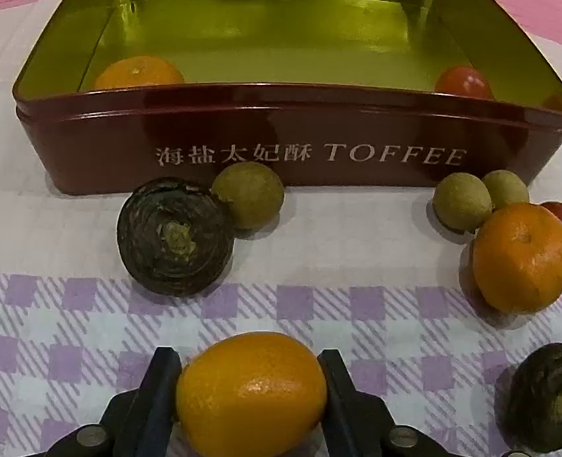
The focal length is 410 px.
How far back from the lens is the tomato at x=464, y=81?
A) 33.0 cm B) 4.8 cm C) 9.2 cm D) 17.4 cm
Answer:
D
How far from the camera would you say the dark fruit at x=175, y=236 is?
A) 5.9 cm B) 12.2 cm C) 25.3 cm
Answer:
B
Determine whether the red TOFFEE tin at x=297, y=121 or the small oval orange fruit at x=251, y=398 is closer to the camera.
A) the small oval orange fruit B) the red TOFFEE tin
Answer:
A
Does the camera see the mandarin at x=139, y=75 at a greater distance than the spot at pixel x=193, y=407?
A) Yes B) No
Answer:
A
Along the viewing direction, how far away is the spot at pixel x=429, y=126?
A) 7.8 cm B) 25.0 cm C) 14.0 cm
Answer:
C
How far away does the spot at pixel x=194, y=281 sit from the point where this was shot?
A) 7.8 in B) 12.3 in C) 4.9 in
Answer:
C
